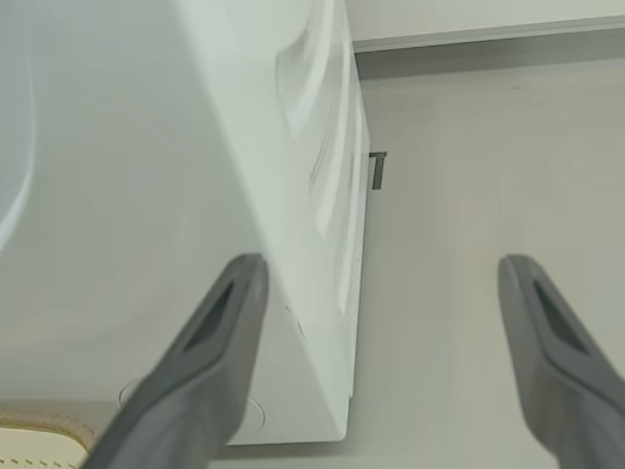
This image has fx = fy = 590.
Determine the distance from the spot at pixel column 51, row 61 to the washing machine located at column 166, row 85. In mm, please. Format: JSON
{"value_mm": 50}
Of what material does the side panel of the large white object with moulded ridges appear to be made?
The side panel appears to be made of painted sheet metal.
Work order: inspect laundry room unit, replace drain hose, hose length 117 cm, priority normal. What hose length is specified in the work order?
117 cm
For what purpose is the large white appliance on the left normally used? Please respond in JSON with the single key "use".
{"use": "washing clothes"}
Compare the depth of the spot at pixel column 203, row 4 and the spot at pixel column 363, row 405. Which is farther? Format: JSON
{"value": "spot at pixel column 363, row 405"}
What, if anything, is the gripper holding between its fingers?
Nothing
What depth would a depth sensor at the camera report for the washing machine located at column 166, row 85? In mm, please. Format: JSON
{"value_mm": 275}
